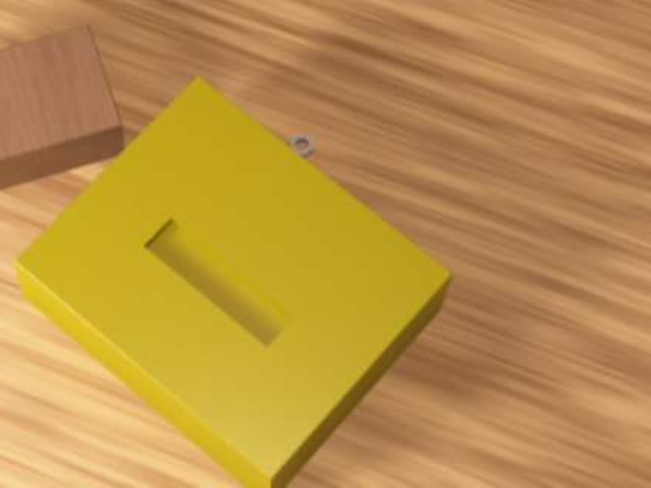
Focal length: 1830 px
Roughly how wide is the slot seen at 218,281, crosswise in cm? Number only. 1.7
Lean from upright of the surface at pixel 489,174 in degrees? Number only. 90
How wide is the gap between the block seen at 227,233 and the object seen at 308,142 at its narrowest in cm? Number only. 1.4
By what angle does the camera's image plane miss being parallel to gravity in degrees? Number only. 67
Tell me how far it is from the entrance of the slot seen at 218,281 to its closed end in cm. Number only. 0.6
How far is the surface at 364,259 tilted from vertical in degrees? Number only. 90
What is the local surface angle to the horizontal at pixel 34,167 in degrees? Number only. 90
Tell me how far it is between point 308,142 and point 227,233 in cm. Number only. 8.2
